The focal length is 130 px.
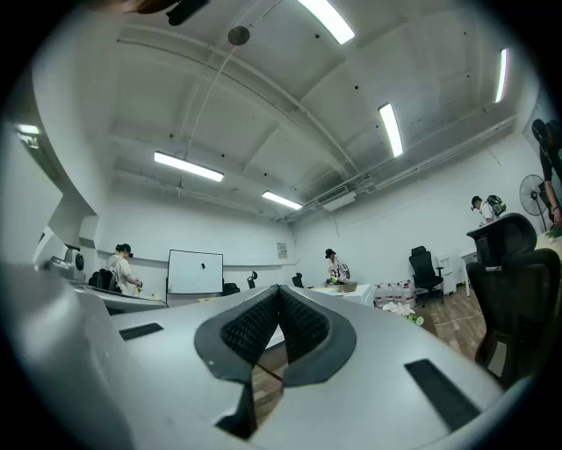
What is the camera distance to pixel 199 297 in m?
2.53

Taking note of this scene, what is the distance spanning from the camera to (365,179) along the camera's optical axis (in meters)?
3.06

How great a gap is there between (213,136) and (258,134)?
0.86 metres

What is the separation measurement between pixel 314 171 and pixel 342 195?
98.8 cm

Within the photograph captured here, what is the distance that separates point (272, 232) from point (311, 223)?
1.47 metres

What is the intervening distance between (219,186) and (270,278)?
316.5 centimetres

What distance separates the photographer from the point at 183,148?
2061 mm

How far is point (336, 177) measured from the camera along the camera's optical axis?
363.4 cm

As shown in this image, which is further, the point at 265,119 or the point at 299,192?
the point at 299,192

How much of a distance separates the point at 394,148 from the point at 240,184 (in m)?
3.54

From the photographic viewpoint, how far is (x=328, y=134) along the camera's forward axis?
2.24 metres

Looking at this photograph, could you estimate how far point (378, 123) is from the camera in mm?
2095

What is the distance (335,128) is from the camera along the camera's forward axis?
90.68 inches

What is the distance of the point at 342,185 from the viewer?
3.20 meters

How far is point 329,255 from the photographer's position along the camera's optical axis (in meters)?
3.15

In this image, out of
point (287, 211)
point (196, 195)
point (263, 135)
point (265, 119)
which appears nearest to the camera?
point (265, 119)

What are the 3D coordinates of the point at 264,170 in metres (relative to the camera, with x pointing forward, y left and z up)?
(3.145, 0.419, 1.304)

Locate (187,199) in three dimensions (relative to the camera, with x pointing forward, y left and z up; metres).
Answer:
(3.093, 2.518, 0.609)

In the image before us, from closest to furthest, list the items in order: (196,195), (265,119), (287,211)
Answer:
(265,119) < (196,195) < (287,211)

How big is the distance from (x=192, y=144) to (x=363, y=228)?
4.66 meters

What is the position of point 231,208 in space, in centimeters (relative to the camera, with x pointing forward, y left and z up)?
(393.4, 155.0, 43.1)

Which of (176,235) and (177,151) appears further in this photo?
(176,235)

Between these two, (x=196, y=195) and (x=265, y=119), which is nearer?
(x=265, y=119)
